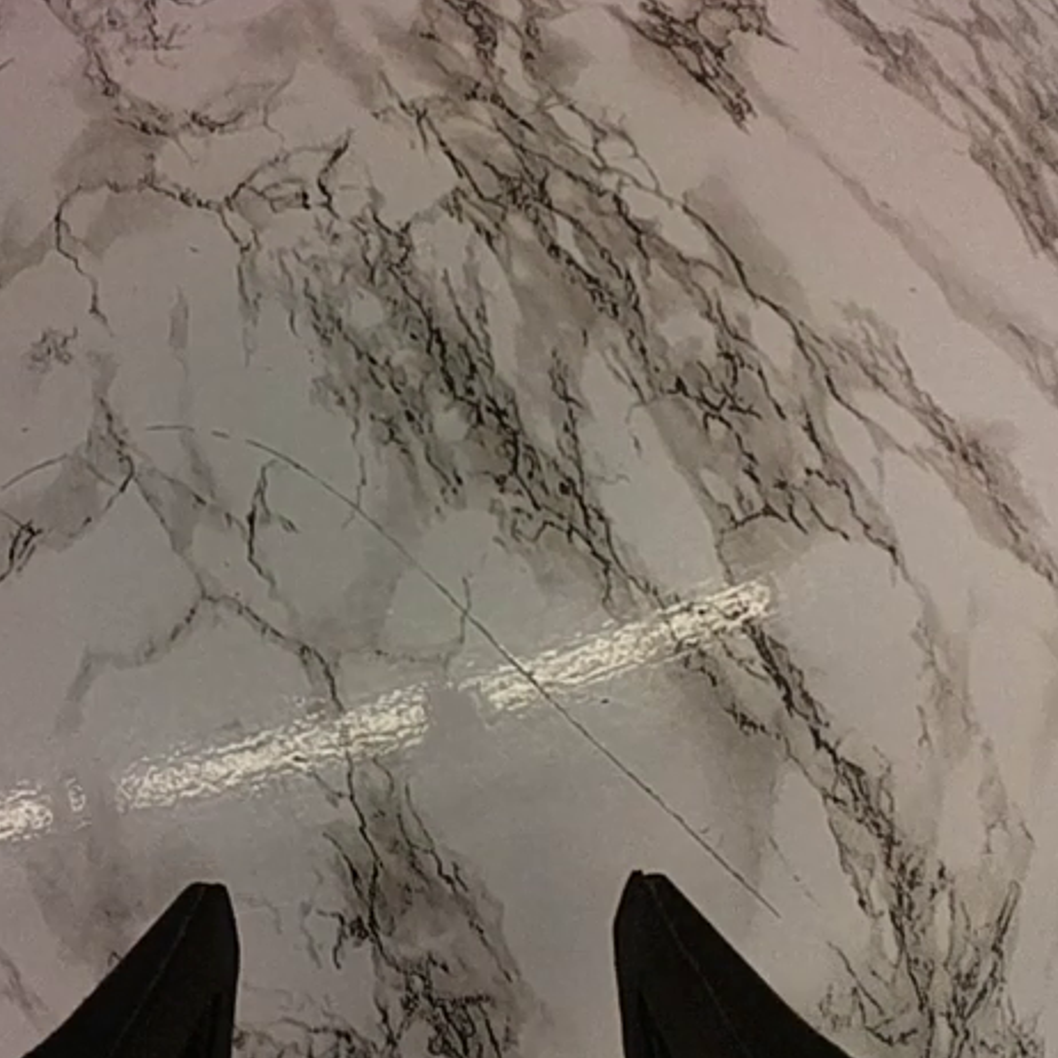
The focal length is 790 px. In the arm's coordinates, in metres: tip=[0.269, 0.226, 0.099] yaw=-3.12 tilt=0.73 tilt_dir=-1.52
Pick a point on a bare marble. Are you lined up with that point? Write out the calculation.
Bare marble: pixel (406, 459)
Spot straight below the gripper: (436, 839)
Error right in the image ≈ -0.006 m
Error up in the image ≈ 0.096 m
Image right, in the arm's axes = (cos(yaw), sin(yaw)) = (cos(-3.12), sin(-3.12)) = (-1.000, -0.022)
Image up, in the arm's axes = (-sin(yaw), cos(yaw)) = (0.022, -1.000)
Move = error right · image right + error up · image up = -0.006 · (-1.000, -0.022) + 0.096 · (0.022, -1.000) = (0.008, -0.096) m
Target = tip + move = (0.269, 0.226) + (0.008, -0.096) = (0.277, 0.130) m
Length of the move = √(0.008² + (-0.096)²) = 0.096 m
Lined up (within 0.02 m)? 0.096 ≥ 0.02, so no
